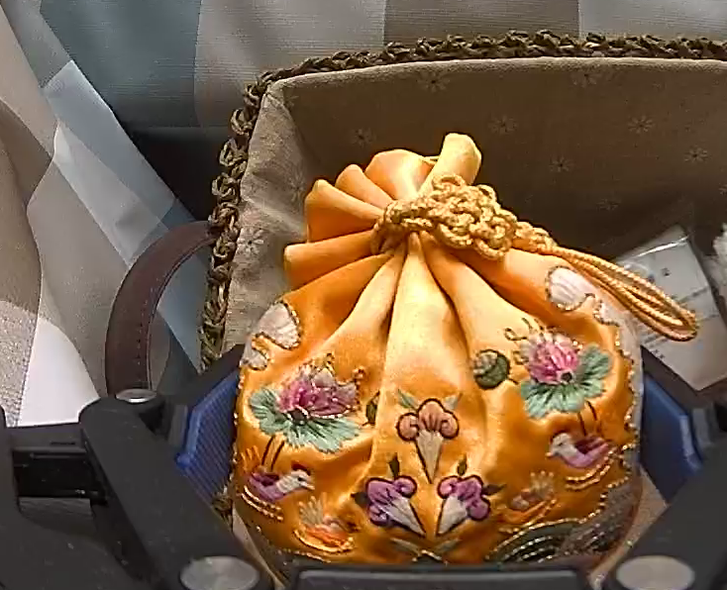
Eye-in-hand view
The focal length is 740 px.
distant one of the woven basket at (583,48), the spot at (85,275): The woven basket at (583,48)
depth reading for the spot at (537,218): 0.270 metres
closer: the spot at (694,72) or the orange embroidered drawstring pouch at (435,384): The orange embroidered drawstring pouch at (435,384)
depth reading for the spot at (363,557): 0.102 metres
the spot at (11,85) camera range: 0.175 metres
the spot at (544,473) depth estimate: 0.103 metres
